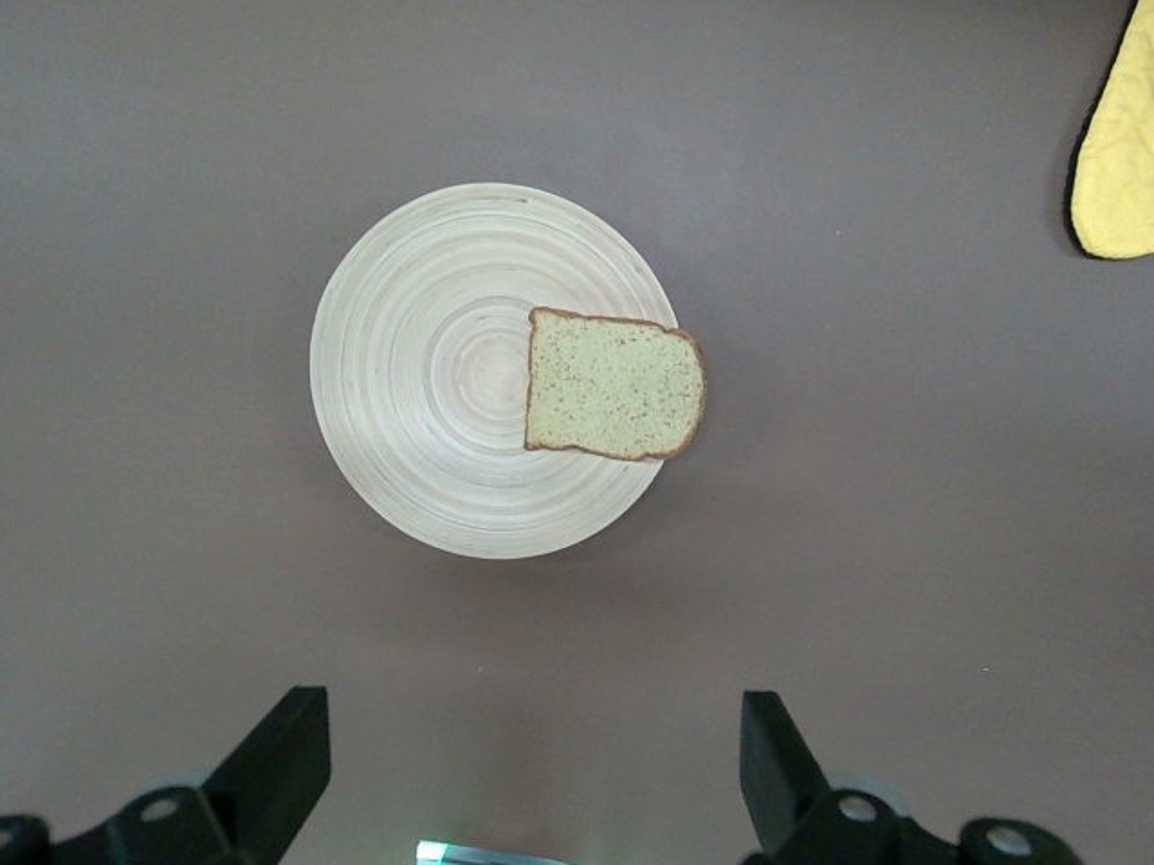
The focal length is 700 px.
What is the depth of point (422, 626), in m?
0.633
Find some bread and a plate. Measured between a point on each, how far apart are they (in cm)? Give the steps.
Bread: pixel (615, 382), depth ≈ 54.4 cm
Plate: pixel (419, 361), depth ≈ 57.9 cm
Gap in the image plane ≈ 16.2 cm
Depth gap = 57.9 − 54.4 = 3.5 cm
Straight-line distance = √(gap in the image plane² + depth gap²) = √(16.2² + 3.5²) = 16.6 cm
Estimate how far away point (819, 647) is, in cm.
62.4
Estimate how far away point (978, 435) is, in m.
0.586
